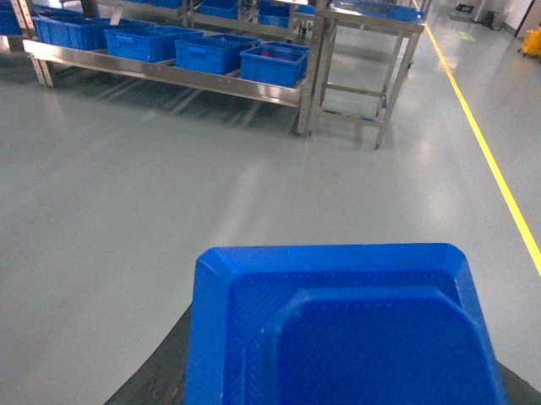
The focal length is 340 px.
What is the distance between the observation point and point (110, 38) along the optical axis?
208.6 cm

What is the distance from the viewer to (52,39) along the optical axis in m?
2.172

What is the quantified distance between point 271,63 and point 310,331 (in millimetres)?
2131

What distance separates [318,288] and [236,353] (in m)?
0.019

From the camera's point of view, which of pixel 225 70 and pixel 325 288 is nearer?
pixel 325 288

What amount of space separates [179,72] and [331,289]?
231.2cm

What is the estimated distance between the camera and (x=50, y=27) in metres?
2.130

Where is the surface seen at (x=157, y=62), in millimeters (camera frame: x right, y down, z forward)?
(-770, -953, 2170)

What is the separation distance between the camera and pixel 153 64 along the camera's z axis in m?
2.110

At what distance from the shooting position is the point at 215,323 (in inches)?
2.73

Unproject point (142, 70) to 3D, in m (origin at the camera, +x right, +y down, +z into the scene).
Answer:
(-0.858, -0.889, 2.146)

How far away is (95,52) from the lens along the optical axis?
215.4 centimetres

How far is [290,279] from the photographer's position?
0.071 m

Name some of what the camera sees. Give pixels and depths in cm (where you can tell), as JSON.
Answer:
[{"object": "steel table", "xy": [369, 19]}, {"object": "bottom shelf", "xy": [169, 75], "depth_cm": 213.3}]

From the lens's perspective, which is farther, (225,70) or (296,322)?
(225,70)

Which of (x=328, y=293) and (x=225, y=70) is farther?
(x=225, y=70)

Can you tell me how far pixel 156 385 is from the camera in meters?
0.070
